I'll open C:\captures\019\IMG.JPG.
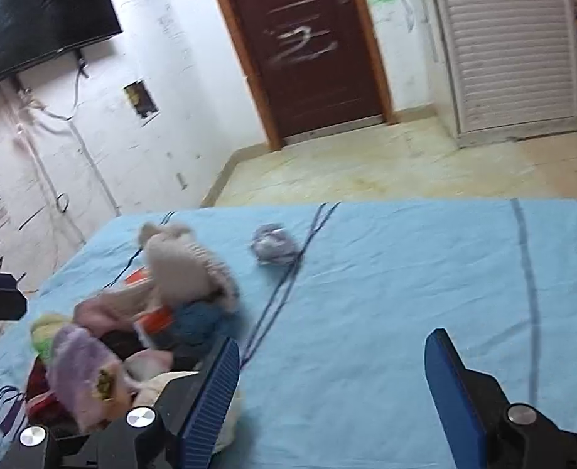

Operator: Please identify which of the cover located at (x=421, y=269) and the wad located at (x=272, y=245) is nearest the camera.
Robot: cover
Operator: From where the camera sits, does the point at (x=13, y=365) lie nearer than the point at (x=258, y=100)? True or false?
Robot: true
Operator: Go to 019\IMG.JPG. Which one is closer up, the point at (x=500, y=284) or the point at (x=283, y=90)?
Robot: point at (x=500, y=284)
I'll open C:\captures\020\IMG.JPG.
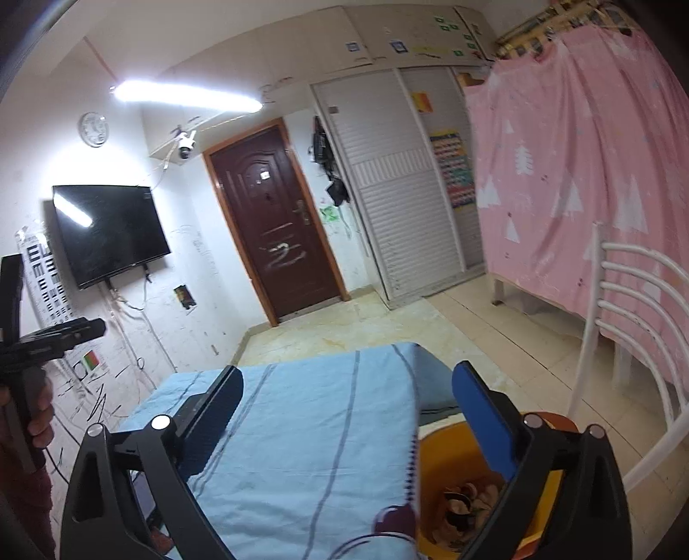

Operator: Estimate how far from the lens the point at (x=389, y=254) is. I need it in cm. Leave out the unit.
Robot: 209.0
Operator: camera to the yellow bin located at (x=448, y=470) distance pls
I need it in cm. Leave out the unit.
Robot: 33.9
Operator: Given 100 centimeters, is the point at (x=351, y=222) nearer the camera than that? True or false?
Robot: false
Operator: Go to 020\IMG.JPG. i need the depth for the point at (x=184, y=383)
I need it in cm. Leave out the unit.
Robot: 47.9
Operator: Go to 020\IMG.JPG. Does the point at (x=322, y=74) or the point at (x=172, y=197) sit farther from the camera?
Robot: point at (x=172, y=197)
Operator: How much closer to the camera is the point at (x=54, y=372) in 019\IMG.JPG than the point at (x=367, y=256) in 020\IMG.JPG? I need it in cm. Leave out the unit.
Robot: 208.0
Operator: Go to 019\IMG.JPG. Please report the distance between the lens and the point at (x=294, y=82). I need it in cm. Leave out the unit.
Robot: 245.7
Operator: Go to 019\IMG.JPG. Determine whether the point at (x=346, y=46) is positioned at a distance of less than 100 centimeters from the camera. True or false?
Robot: false
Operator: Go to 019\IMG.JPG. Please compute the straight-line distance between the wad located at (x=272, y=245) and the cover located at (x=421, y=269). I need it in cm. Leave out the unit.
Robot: 11.0
